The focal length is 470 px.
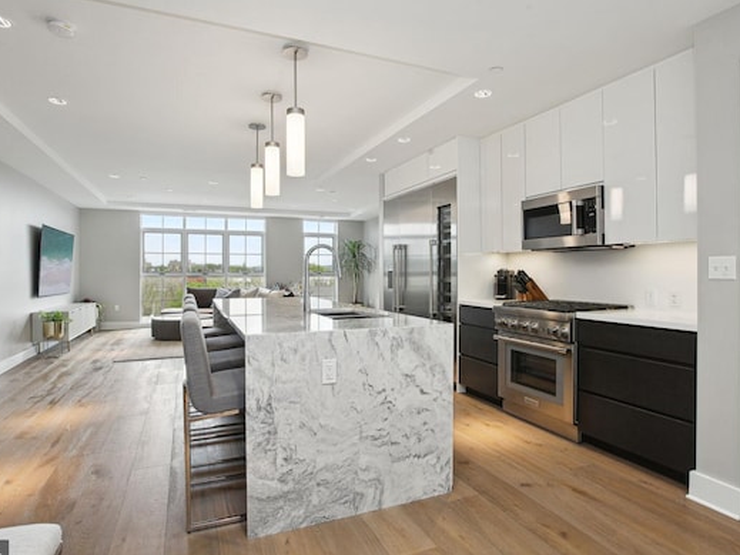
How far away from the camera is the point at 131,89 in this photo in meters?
3.36

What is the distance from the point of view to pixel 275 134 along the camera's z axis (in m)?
4.58

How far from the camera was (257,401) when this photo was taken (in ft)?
6.52

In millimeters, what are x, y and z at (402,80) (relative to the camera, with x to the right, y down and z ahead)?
(230, -1388, 3273)

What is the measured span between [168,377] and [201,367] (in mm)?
3425

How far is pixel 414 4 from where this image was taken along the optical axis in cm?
220

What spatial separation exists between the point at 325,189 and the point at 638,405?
558cm

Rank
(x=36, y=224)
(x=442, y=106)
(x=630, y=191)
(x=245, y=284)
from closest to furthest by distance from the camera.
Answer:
(x=630, y=191), (x=442, y=106), (x=36, y=224), (x=245, y=284)

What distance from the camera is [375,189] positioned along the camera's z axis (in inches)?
288

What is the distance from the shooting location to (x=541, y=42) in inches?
100

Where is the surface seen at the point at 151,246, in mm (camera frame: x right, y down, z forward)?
(-4584, -666, 9796)

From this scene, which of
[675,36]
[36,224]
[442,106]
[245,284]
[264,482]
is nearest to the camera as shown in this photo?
[264,482]

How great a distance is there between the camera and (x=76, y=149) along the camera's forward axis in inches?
197

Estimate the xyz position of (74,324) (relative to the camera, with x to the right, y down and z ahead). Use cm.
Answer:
(-443, 70, 702)

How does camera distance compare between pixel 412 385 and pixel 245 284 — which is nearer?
pixel 412 385

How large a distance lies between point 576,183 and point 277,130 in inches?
107

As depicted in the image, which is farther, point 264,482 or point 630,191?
point 630,191

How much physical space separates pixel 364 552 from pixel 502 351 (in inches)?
84.5

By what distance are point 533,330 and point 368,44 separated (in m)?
2.17

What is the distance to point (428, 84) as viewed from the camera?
10.9 ft

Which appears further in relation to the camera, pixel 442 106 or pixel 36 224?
pixel 36 224

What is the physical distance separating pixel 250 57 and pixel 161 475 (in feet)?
8.32

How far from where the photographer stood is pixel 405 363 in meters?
2.28
